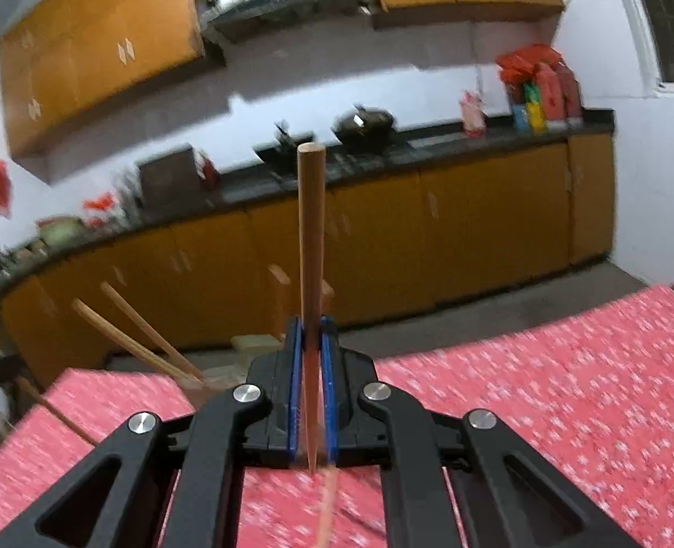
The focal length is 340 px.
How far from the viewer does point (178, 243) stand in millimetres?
1455

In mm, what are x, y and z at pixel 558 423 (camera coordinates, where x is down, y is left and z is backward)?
(176, -255, -302)

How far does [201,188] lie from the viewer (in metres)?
1.877

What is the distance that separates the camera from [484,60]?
1.615 meters

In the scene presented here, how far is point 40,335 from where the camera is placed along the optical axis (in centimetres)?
119.2

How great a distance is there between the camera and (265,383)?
0.087m

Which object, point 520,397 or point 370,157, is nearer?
point 520,397

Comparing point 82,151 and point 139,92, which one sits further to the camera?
point 82,151

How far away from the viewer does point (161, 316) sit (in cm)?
161.9

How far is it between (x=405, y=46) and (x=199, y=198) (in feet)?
4.771

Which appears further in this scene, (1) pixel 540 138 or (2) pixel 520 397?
(1) pixel 540 138

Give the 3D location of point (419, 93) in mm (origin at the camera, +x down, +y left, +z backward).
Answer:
(-1016, -491, -1711)

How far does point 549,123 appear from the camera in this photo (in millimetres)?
1459

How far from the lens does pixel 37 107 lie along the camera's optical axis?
4.274ft

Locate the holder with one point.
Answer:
(204,390)

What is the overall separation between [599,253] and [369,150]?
1452mm

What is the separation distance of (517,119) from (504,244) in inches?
30.68

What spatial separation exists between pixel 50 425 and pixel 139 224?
1275 millimetres
